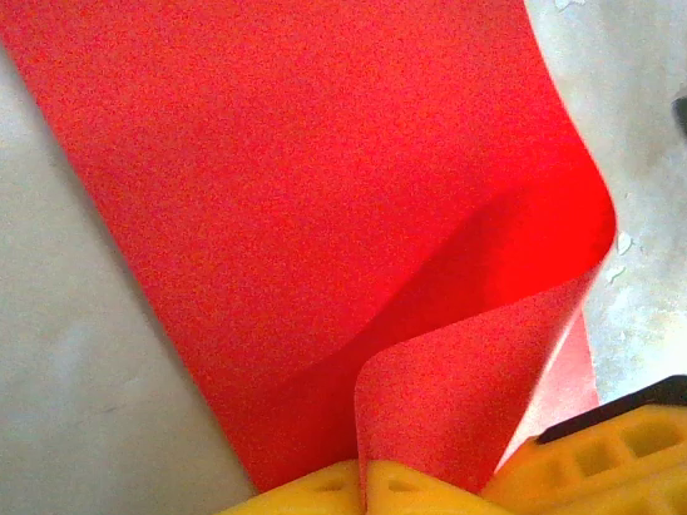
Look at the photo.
- What translation, sideways and vertical only, points the jaws at the red paper at pixel [325, 182]?
- Translate 0.7 cm left and 5.5 cm up.
- What's the forward offset of the red paper at pixel [325, 182] from the fingertips along the tool axis?
- The red paper at pixel [325, 182]: 1.1 cm.
